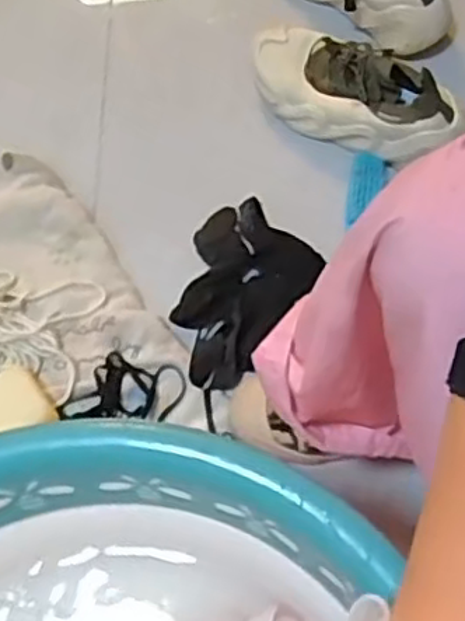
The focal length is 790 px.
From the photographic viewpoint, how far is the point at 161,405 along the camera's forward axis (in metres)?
0.781

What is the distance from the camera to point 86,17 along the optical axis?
108.8cm

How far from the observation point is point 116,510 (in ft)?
1.441

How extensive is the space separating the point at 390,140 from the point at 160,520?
1.643ft

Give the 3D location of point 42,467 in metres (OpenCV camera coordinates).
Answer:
(-0.087, 0.071, 0.405)

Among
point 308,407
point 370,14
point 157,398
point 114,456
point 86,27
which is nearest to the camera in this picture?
point 114,456

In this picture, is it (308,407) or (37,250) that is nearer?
(308,407)

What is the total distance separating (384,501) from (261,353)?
241mm

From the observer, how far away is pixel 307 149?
868 millimetres

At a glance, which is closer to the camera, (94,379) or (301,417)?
(301,417)

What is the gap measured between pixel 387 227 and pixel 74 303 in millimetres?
511

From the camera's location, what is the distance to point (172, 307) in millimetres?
816

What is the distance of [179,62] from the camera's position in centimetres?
87.4

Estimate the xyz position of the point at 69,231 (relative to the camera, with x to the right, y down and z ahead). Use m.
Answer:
(-0.165, -0.083, 0.841)

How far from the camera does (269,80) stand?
33.86 inches

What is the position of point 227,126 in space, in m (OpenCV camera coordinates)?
(-0.006, -0.204, 0.870)

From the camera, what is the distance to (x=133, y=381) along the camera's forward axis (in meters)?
0.783

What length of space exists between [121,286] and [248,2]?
429mm

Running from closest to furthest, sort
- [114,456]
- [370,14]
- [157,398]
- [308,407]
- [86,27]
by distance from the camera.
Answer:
1. [114,456]
2. [308,407]
3. [157,398]
4. [370,14]
5. [86,27]

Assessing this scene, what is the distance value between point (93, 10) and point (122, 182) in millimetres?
349

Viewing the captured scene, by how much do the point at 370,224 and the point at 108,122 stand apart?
56.9 centimetres

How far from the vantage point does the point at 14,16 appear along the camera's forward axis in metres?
1.096

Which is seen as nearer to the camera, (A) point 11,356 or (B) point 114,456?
(B) point 114,456
